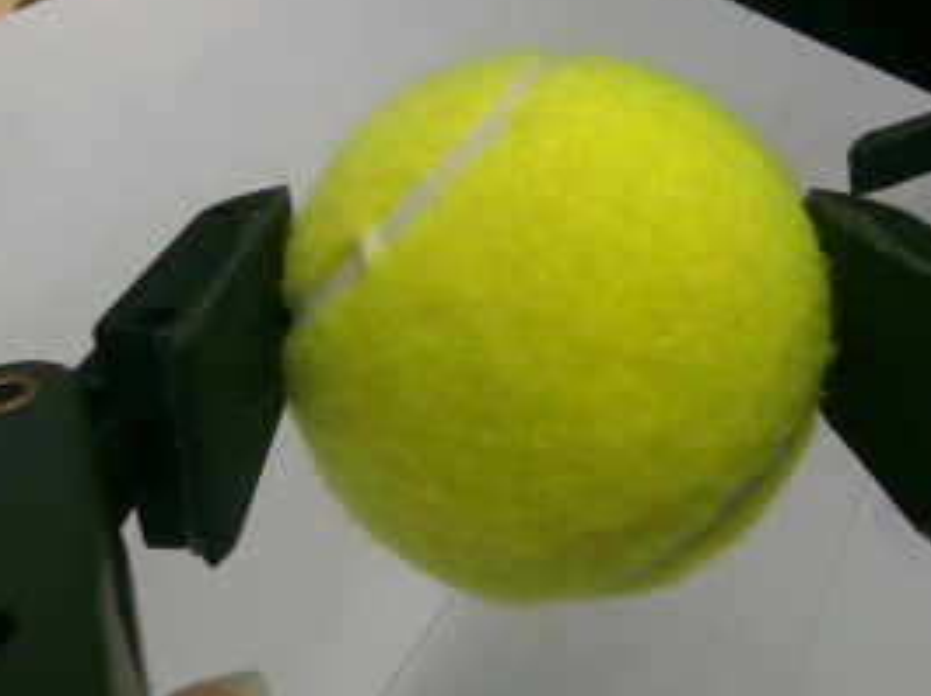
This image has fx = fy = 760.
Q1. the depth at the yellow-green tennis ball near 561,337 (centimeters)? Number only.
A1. 7.9

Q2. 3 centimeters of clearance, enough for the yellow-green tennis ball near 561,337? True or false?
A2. False.

